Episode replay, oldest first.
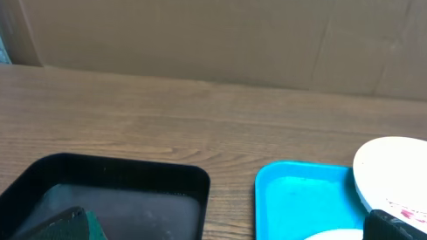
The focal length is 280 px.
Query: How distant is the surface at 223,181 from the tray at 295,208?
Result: Approx. 9.1 centimeters
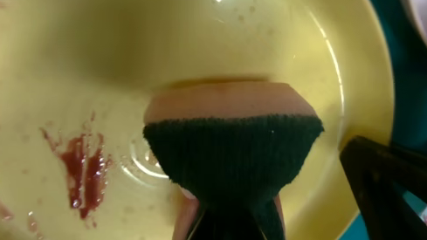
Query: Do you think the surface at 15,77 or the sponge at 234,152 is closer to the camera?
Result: The sponge at 234,152
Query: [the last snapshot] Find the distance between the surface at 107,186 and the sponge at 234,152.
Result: Approx. 7.6 centimeters
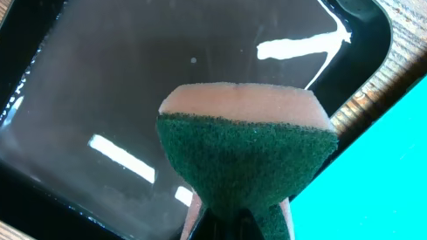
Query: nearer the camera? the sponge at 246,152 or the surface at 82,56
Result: The sponge at 246,152
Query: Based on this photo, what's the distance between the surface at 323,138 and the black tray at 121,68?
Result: Approx. 16.7 centimeters
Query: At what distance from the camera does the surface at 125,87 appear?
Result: Approx. 21.4 centimeters
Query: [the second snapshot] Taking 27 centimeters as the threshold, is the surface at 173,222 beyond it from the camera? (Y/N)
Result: N
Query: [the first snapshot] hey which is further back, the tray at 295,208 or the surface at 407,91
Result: The surface at 407,91
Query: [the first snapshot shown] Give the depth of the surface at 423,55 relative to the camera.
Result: Approx. 52.9 centimeters
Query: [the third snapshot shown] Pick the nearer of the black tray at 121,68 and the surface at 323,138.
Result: The surface at 323,138
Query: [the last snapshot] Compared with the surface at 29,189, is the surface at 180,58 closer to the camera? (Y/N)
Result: Y
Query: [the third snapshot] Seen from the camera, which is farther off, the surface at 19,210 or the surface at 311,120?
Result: The surface at 19,210
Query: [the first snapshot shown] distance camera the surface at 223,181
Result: Approx. 35.3 centimeters
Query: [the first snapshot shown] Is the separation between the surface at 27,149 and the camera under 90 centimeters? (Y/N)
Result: Y
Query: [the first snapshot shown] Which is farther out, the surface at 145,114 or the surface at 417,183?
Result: The surface at 145,114
